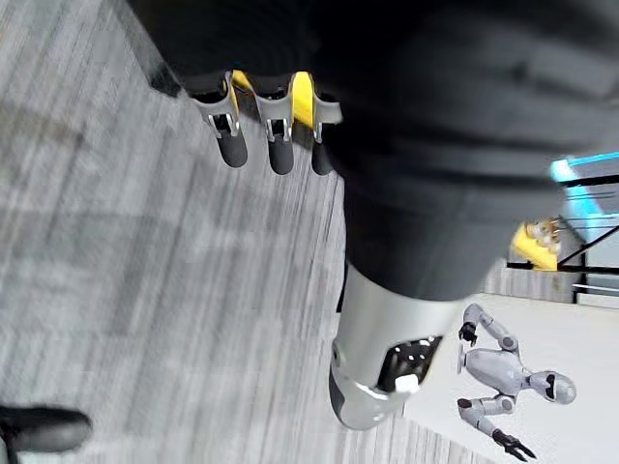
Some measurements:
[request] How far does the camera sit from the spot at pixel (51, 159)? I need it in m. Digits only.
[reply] 0.494
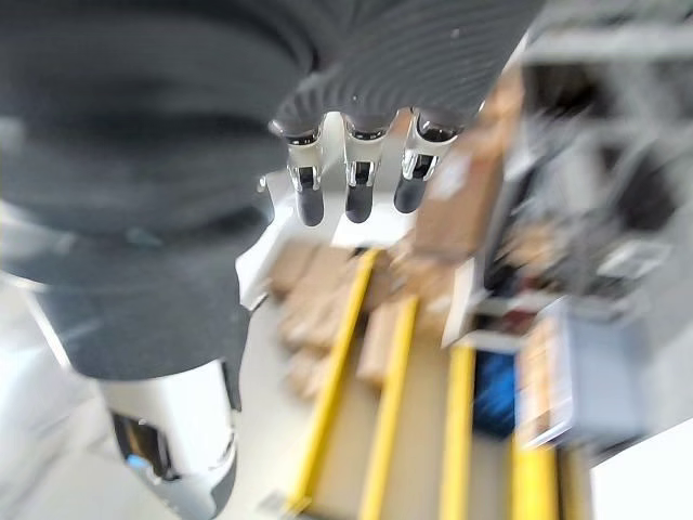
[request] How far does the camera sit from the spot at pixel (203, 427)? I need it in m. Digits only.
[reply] 0.281
